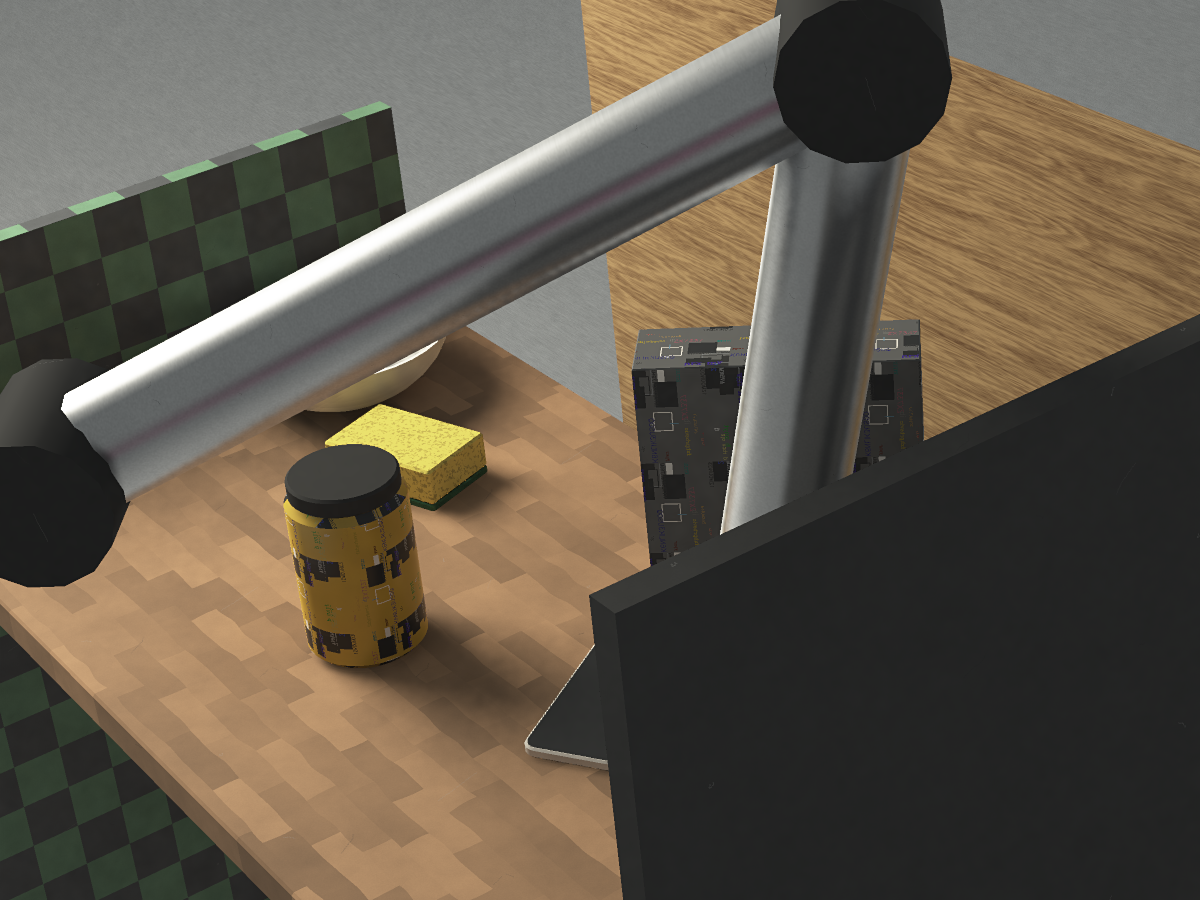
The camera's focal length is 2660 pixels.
Is the separation between point x=268, y=503 and the camera under 150 cm? (yes/no)
No.
Estimate the camera's range to the sponge @ x=421, y=452. In centimetres, please. Roughly is fine. Tell me briefly.
Maybe 211 cm.
Give me the depth of point x=482, y=322. In centimetres, please. Roughly is fine. Tell me briefly.
Approximately 419 cm.
What's the distance to the jar @ x=355, y=555 from the camera position, in centimetres? Roughly is fine. Tell me briefly.
That's 186 cm.
Camera-to-point x=939, y=149 range, in centimetres? Roughly is fine. Tell me briefly.
Depth: 210 cm.
Which one is more in the foreground, point x=909, y=493 or point x=584, y=721? Tell me briefly.
Looks like point x=909, y=493.
